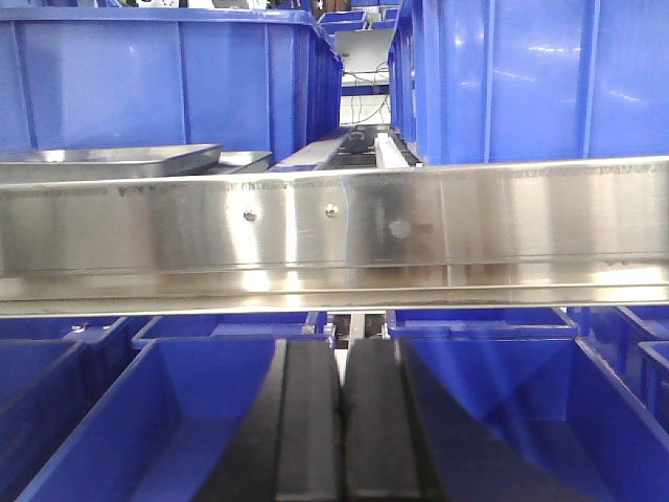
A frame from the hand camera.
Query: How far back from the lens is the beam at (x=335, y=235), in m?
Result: 0.343
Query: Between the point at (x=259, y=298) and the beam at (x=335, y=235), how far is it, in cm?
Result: 7.0
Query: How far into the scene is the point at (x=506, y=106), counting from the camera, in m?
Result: 0.347
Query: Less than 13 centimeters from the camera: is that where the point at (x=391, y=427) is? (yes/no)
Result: yes
